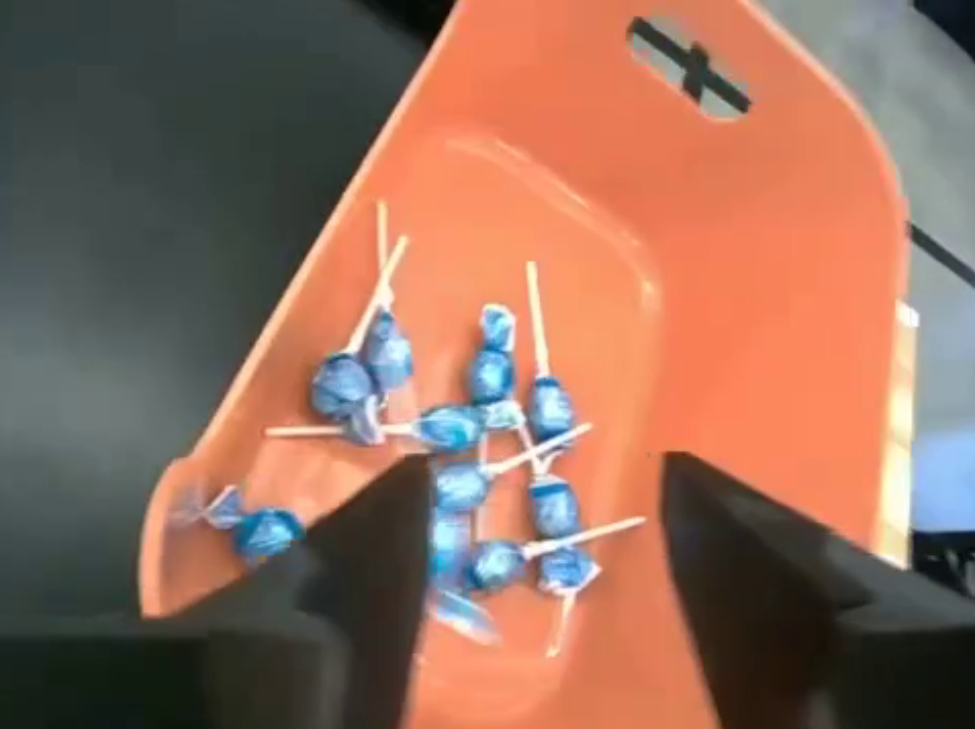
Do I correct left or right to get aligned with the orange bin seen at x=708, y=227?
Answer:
right
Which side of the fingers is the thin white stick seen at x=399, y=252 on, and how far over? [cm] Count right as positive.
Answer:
-4
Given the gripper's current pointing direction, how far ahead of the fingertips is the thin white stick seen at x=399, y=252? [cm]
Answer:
18
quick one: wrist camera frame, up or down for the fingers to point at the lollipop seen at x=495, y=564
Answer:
down
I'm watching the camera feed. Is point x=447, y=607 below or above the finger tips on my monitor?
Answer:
Below.
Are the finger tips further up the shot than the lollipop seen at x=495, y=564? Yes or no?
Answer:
Yes.
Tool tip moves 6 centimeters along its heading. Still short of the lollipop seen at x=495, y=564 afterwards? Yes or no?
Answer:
Yes.
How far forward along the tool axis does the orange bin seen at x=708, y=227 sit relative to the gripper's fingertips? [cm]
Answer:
22
